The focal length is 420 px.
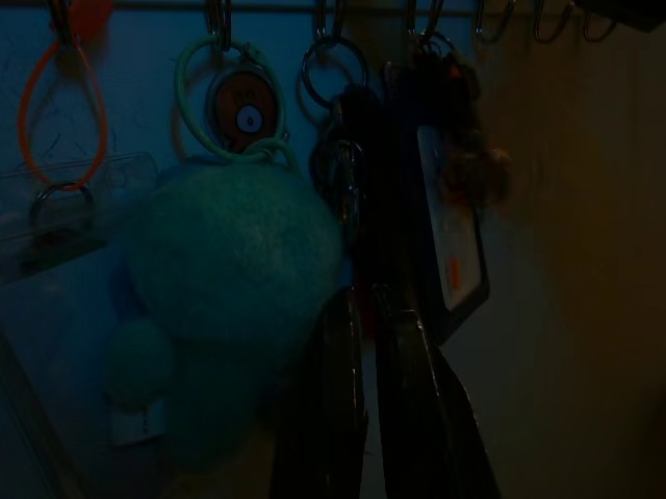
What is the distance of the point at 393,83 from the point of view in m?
0.144

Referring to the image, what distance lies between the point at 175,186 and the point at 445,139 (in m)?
0.100

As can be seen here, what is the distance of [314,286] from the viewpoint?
0.101 metres

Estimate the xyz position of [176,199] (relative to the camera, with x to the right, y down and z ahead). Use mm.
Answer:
(-37, -12, 97)

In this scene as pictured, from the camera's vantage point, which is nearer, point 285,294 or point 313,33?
point 285,294

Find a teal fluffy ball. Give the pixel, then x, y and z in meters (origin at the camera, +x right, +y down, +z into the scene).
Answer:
(234, 271), at (-0.022, 0.005, 0.092)

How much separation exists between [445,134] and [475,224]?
0.131ft

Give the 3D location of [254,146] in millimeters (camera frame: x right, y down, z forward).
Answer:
(-24, -32, 126)

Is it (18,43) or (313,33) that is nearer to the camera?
(18,43)

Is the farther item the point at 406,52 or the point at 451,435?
the point at 406,52

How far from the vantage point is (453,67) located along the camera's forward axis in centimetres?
15.4

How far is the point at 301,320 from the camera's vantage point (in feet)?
0.319

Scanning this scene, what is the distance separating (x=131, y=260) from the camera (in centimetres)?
9.9

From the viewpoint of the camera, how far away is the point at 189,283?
93mm

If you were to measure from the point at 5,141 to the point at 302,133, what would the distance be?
0.273ft

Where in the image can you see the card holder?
(453, 239)

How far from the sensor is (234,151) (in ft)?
0.412

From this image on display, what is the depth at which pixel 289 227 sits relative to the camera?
100 mm

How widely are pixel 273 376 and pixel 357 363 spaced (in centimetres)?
2.9
